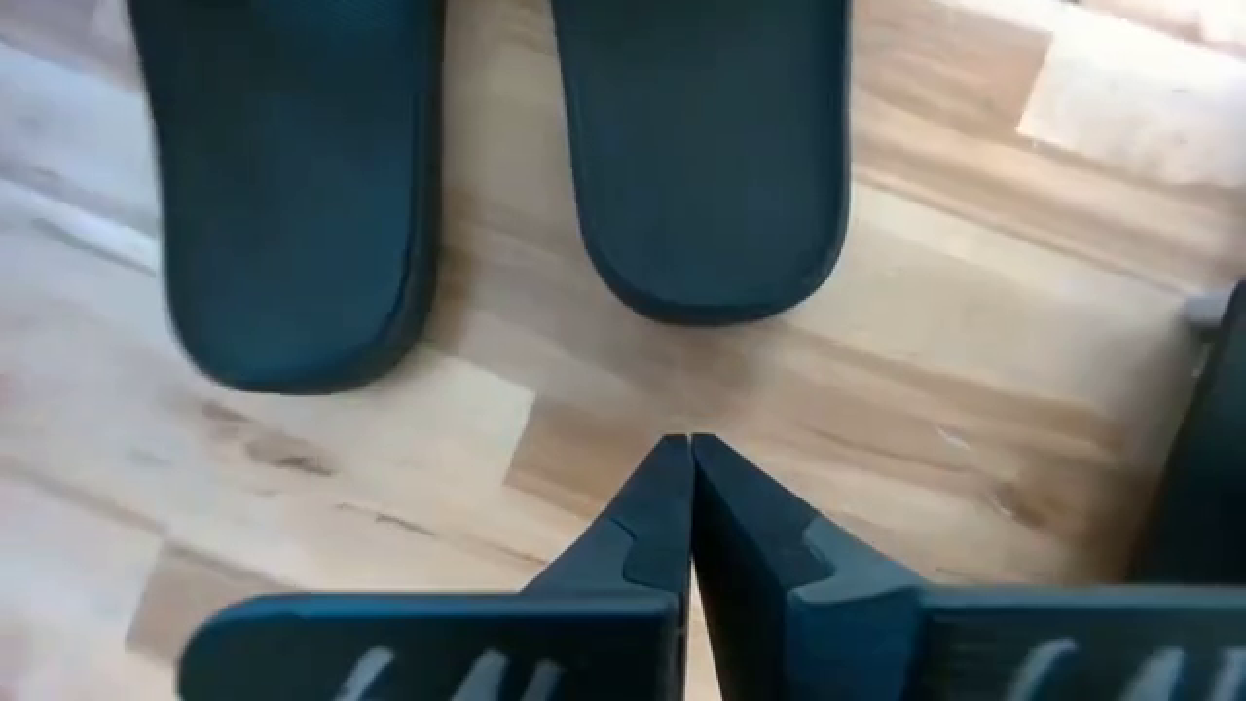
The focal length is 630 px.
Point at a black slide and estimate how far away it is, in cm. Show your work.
Location: (293, 80)
Edges: (164, 196), (439, 196)
Apparent span = 439 - 164 = 275 px
True span ~ 8.6 cm
Depth = focal length * true span / apparent span = 630 * 8.6 / 275 = 19.7 cm
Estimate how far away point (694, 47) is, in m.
0.184
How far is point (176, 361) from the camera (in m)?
0.214
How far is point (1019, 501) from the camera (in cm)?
19.6
